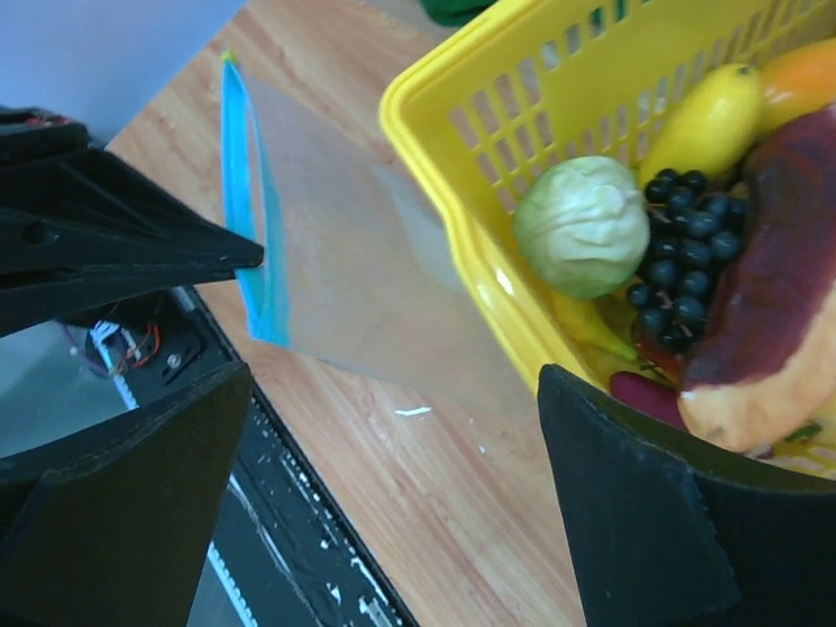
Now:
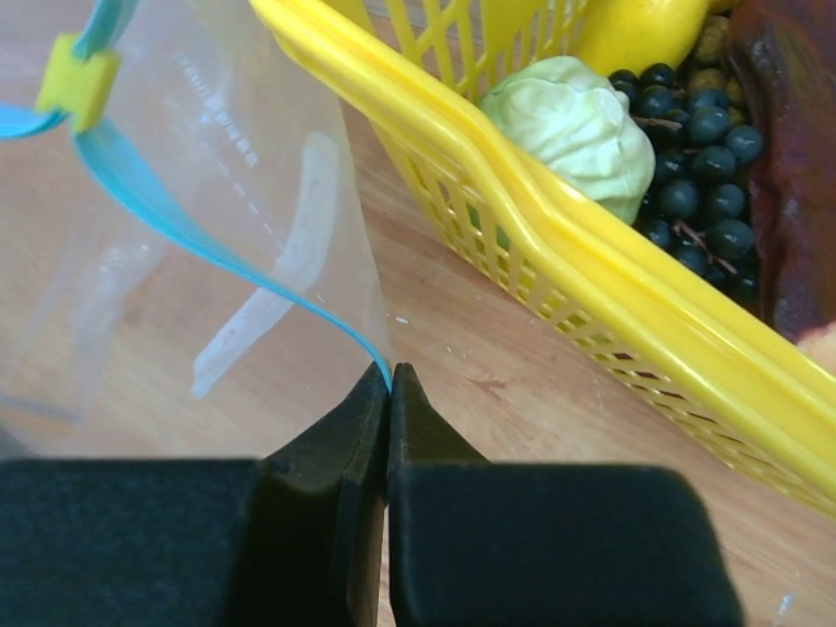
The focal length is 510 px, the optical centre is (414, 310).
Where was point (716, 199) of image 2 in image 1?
[687, 279]
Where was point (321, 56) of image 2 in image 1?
[402, 157]
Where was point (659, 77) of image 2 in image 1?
[693, 180]
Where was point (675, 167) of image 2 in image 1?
[670, 250]
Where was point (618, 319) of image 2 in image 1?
[483, 308]
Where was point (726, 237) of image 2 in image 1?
[682, 307]
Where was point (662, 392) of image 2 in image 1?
hidden
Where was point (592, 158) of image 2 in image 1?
[592, 230]
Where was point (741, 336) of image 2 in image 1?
[532, 330]
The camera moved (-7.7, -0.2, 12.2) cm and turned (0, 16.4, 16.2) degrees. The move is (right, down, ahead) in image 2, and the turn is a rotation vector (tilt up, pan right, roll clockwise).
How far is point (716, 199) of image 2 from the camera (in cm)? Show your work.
Same point in image 1: (687, 279)
Lens distortion: small
Without the rotation = (687, 279) rotated by (0, -16.4, -16.2) degrees = (505, 234)
Disparity in x = 505 - 716 = -211 px
Pixels from centre = 505 - 414 = 91 px
Depth = (focal length × move right - pixels from centre × move ahead) / disparity = (510 × (-7.7) - 91 × 12.2) / (-211) = (-3927 - 1110.2) / (-211) = -5037.2 / (-211) = 23.9 cm
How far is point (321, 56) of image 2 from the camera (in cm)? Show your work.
Same point in image 1: (402, 157)
Lens distortion: small
Without the rotation = (402, 157) rotated by (0, -16.4, -16.2) degrees = (207, 179)
Disparity in y = 179 - 56 = 123 px
Pixels from centre = 179 - 310 = -131 px
Depth = (focal length × move down - pixels from centre × move ahead) / disparity = (510 × (-0.2) - (-131) × 12.2) / 123 = (-102 - (-1598.2)) / 123 = 1496.2 / 123 = 12.2 cm
